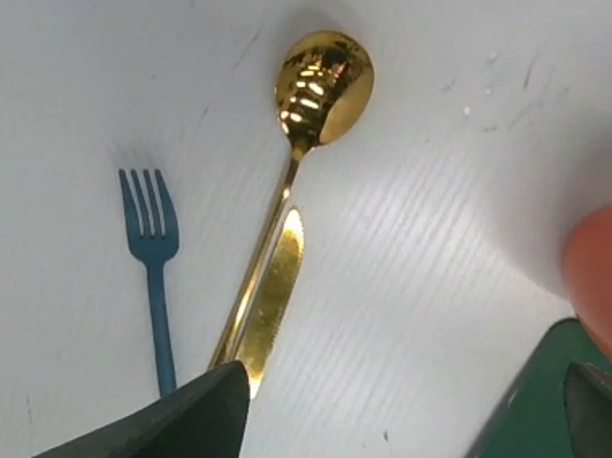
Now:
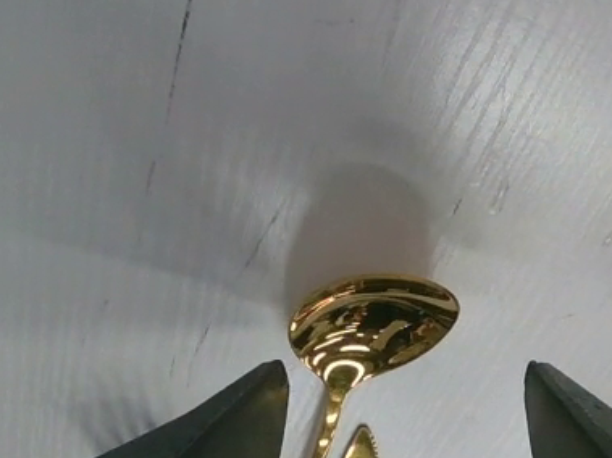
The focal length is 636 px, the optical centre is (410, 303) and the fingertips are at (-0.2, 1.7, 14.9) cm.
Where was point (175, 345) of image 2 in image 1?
[187, 118]
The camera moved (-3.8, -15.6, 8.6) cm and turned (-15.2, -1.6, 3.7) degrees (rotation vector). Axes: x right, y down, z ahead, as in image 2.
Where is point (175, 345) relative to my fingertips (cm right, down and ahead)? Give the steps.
In image 1: (187, 118)
Lens distortion: small
Corrected for the turn = (187, 118) rotated by (15.2, 1.6, -3.7) degrees = (163, -65)
Parallax in y = -65 - 345 = -410 px
Pixels from centre = -65 - 303 = -368 px
Depth = (focal length * move down - pixels from centre * move ahead) / parallax = (636 * (-15.6) - (-368) * 8.6) / (-410) = (-9921.6 - (-3164.8)) / (-410) = -6756.8 / (-410) = 16.5 cm
Right of the camera = (x - centre x) * depth / focal length = (175 - 410) * 16.5 / 636 = -6.1 cm
Down from the camera = (y - centre y) * depth / focal length = (345 - 303) * 16.5 / 636 = 1.1 cm
Offset = (right, down, depth) - fingertips = (-6.1, 1.1, 16.5) - (-0.2, 1.7, 14.9) = (-5.9, -0.6, 1.6) cm
If I closed now, would that point be between the fingertips? no
